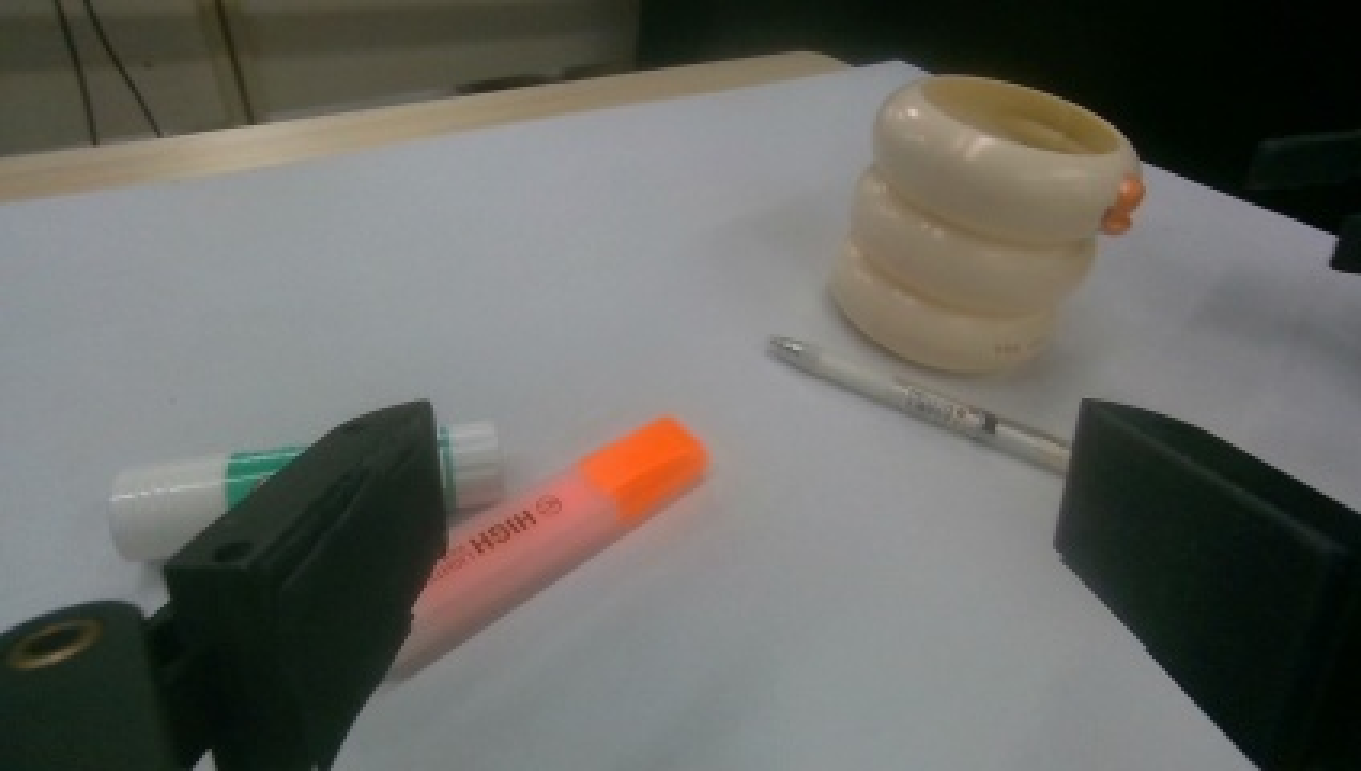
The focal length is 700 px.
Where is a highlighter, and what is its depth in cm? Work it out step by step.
Location: (521, 541)
Opposite edges: (509, 501), (559, 576)
Apparent size = √((559 − 509)² + (576 − 501)²) = 90 px
Real size ≈ 2.6 cm
Depth = focal length × real size / apparent size = 700 × 2.6 / 90 = 20.2 cm
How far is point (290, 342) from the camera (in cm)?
26.1
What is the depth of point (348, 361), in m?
0.258
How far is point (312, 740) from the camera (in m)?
0.062
